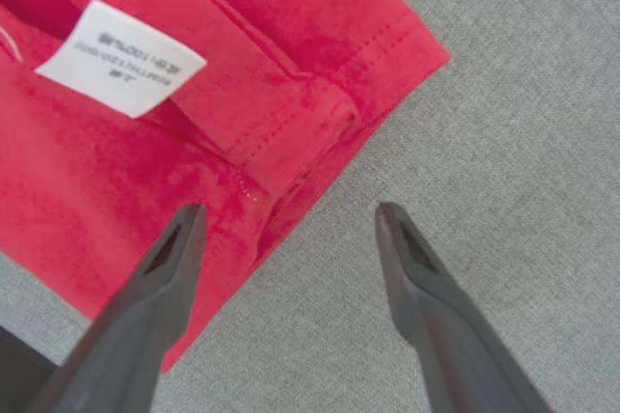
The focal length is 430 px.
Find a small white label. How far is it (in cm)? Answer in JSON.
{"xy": [120, 63], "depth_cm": 9.1}
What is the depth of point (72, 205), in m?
0.121
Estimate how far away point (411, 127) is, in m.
0.134
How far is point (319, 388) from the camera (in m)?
0.149
